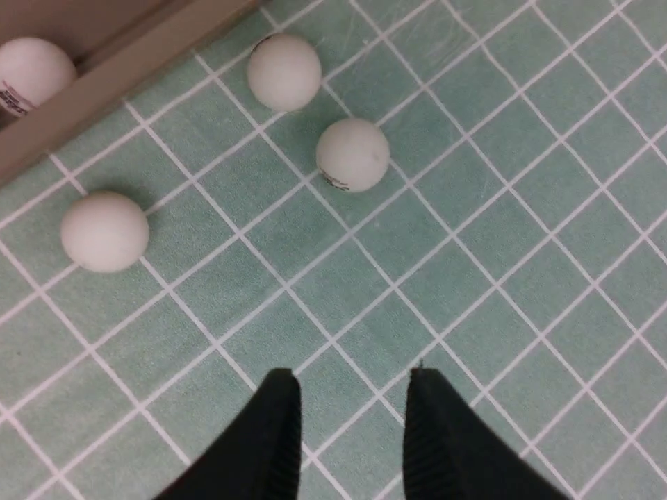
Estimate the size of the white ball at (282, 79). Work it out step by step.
Real size ≈ 3.9 cm
Edge pixels: (273, 110), (295, 36)
Apparent size = √((295 − 273)² + (110 − 36)²) = 77 px
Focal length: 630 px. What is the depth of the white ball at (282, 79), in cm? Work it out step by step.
Distance from the camera = focal length × real size / apparent size = 630 × 3.9 / 77 = 31.9 cm
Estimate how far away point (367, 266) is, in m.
0.344
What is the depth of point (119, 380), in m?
0.310
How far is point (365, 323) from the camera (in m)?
0.339
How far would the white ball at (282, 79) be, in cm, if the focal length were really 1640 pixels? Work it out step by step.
Distance from the camera = focal length × real size / apparent size = 1640 × 3.9 / 77 = 83.1 cm
